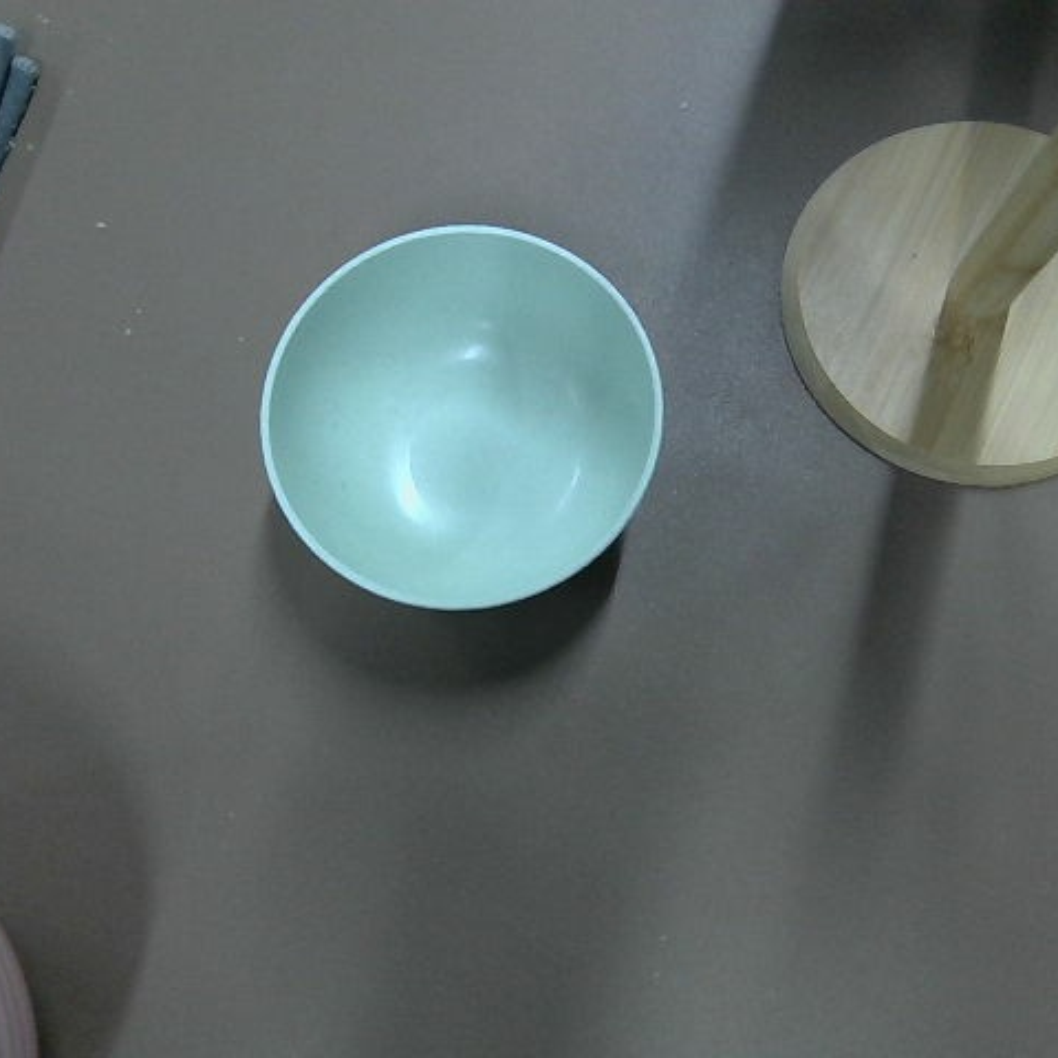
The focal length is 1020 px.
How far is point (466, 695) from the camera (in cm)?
37.4
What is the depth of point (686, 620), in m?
0.378
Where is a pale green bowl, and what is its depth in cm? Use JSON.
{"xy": [466, 402], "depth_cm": 38.9}
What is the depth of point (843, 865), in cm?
35.7
